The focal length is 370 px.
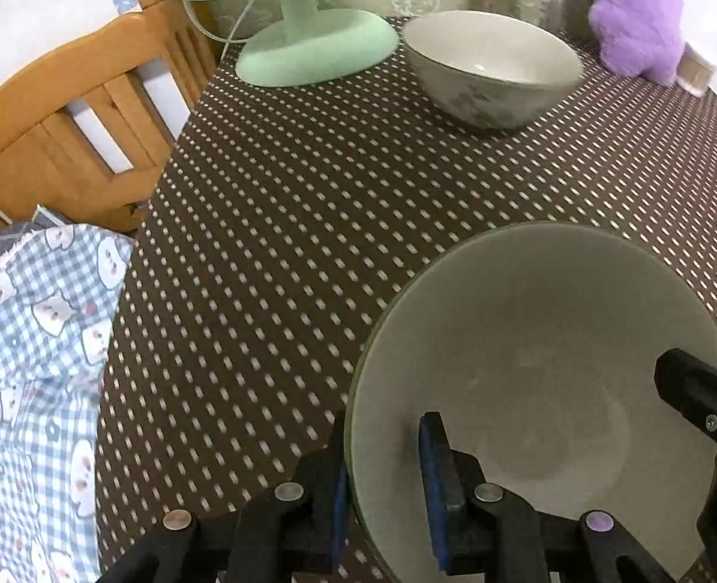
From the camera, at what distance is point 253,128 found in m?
0.275

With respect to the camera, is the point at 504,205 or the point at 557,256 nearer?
the point at 557,256

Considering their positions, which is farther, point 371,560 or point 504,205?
point 504,205

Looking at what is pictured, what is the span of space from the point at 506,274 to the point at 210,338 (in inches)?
6.19

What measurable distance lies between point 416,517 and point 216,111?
0.345 m

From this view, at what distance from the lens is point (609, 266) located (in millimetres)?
100

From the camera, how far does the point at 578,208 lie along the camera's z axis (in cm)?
20.9

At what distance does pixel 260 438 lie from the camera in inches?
6.58

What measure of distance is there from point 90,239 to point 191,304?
1.812 ft

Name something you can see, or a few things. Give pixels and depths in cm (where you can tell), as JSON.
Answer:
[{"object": "large grey bowl", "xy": [538, 375], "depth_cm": 12.2}, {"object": "wooden chair", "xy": [64, 123]}]

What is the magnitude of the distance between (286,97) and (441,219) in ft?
0.626

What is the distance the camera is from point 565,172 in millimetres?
224

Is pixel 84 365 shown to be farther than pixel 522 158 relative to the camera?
Yes

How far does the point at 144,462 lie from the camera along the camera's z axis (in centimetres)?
16.5

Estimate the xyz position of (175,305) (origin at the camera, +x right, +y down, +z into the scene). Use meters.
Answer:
(-0.112, 0.007, 0.206)

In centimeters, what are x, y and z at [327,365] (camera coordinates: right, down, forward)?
(-1.6, 3.7, 18.0)

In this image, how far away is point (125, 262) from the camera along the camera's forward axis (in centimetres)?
53.1

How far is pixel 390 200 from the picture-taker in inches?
8.80
